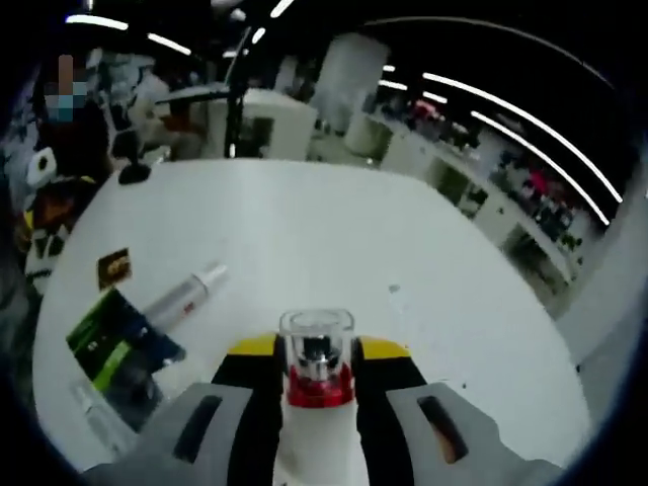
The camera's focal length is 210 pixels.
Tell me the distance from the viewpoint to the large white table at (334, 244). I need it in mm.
374 millimetres

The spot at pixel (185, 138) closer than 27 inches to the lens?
No

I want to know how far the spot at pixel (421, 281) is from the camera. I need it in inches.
14.1 inches

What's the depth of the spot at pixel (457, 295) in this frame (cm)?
35.4 centimetres

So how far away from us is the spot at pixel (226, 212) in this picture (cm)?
38.2 centimetres

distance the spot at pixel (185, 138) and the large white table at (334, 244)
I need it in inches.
61.5 inches

